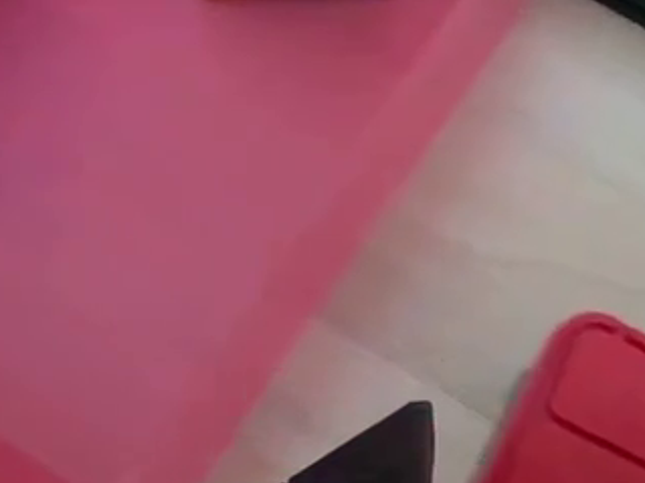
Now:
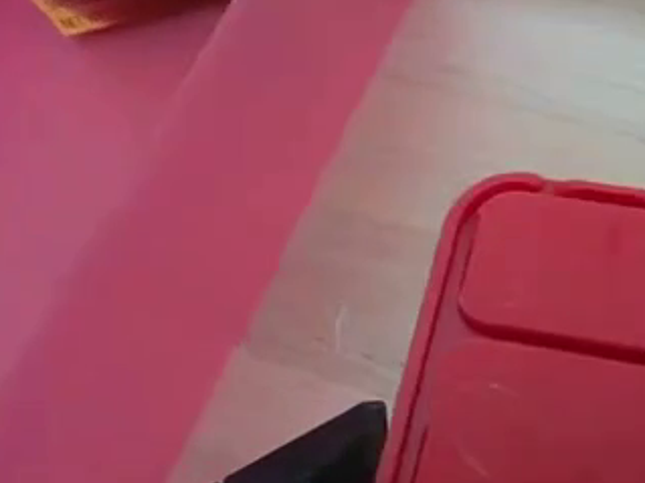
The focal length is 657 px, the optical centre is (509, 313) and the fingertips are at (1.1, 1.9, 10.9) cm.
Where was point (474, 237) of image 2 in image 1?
[567, 359]
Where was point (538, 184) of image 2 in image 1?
[614, 327]
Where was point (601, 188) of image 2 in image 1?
out of view
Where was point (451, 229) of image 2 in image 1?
[553, 345]
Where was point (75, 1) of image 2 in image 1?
out of view
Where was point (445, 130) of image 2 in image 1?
[505, 168]
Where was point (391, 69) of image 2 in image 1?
[469, 98]
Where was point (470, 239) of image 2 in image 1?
[563, 358]
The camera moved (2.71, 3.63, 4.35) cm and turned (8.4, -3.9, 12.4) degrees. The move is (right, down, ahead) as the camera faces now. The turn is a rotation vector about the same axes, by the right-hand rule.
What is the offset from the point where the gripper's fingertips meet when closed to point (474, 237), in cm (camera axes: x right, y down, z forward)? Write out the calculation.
Match in image 1: (567, 359)
Lens distortion: small
Corrected for the turn = (567, 359) rotated by (-8.4, 3.9, -12.4) degrees = (633, 439)
Parallax in y = 439 − 237 = 202 px
Pixels from centre = 439 − 313 = 126 px
Depth = (focal length × move down − pixels from centre × move ahead) / parallax = (657 × 3.63 − 126 × 4.35) / 202 = (2384.91 − 548.1) / 202 = 1836.81 / 202 = 9.1 cm
Right of the camera = (x − centre x) × depth / focal length = (474 − 509) × 9.1 / 657 = -0.5 cm
Down from the camera = (y − centre y) × depth / focal length = (237 − 313) × 9.1 / 657 = -1.1 cm
Offset = (right, down, depth) − fingertips = (-0.5, -1.1, 9.1) − (1.1, 1.9, 10.9) = (-1.6, -3.0, -1.8) cm
Between the fingers? no
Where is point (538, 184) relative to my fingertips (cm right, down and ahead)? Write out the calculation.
Match in image 1: (614, 327)
Lens distortion: small
Corrected for the turn = (614, 327) rotated by (-8.4, 3.9, -12.4) degrees = (673, 396)
Parallax in y = 396 − 184 = 212 px
Pixels from centre = 396 − 313 = 83 px
Depth = (focal length × move down − pixels from centre × move ahead) / parallax = (657 × 3.63 − 83 × 4.35) / 212 = (2384.91 − 361.05) / 212 = 2023.86 / 212 = 9.5 cm
Right of the camera = (x − centre x) × depth / focal length = (538 − 509) × 9.5 / 657 = 0.4 cm
Down from the camera = (y − centre y) × depth / focal length = (184 − 313) × 9.5 / 657 = -1.9 cm
Offset = (right, down, depth) − fingertips = (0.4, -1.9, 9.5) − (1.1, 1.9, 10.9) = (-0.7, -3.8, -1.4) cm
Between the fingers? no
